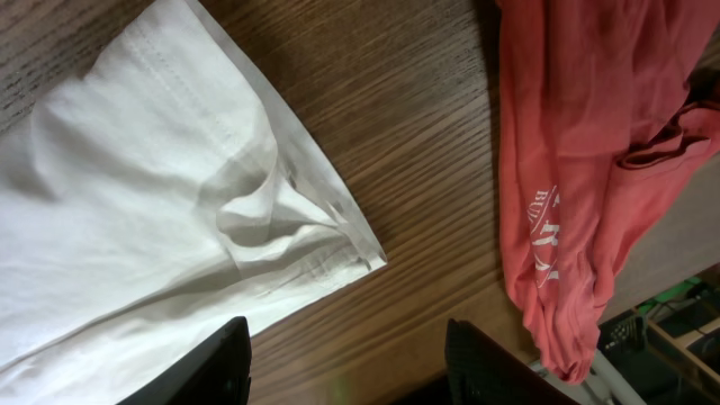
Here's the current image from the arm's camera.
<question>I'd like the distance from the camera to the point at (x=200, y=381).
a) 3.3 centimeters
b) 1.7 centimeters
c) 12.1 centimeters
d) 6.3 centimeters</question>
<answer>d) 6.3 centimeters</answer>
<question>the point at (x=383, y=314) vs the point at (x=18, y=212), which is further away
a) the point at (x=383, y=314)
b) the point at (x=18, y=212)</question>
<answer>a) the point at (x=383, y=314)</answer>
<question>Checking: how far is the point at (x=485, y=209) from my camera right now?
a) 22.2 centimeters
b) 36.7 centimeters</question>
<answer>a) 22.2 centimeters</answer>
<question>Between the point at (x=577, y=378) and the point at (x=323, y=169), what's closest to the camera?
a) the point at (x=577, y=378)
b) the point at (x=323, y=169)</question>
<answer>b) the point at (x=323, y=169)</answer>
